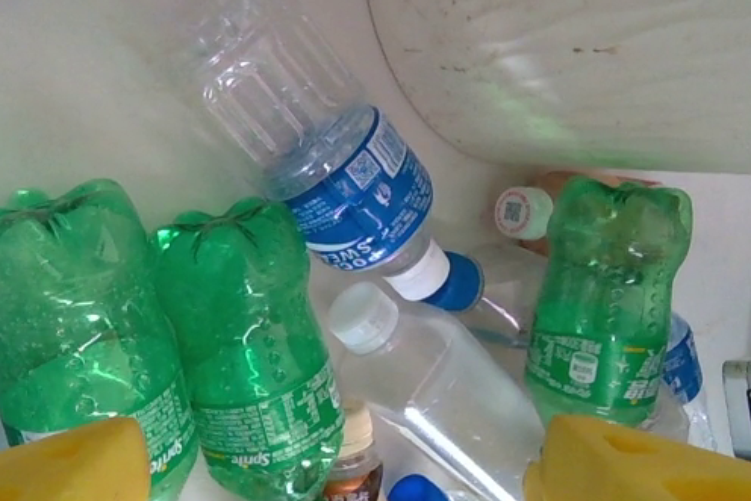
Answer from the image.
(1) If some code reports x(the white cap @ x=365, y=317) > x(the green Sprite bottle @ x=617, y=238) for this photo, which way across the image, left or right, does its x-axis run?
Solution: left
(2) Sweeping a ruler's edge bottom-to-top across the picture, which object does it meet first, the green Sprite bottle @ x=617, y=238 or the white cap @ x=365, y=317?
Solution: the white cap
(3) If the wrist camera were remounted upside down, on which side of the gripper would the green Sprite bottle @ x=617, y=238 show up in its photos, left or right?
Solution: left
